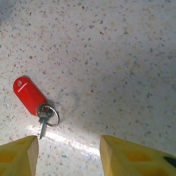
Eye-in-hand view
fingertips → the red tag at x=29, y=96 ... 7.5 cm
